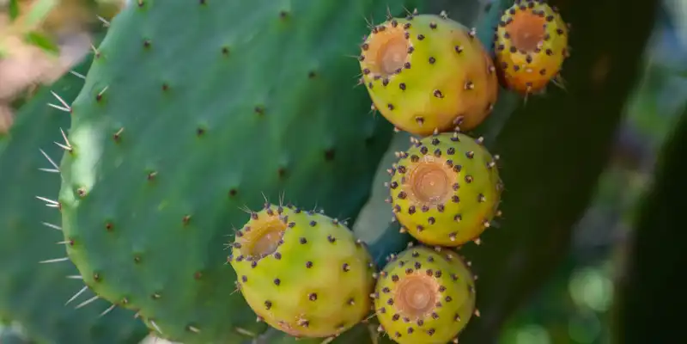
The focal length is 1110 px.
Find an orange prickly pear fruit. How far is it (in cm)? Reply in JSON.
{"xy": [428, 73], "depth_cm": 46.0}
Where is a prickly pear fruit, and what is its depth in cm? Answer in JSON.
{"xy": [303, 271], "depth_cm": 43.8}
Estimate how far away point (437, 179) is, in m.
0.452
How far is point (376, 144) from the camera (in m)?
0.551
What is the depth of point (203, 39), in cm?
54.9
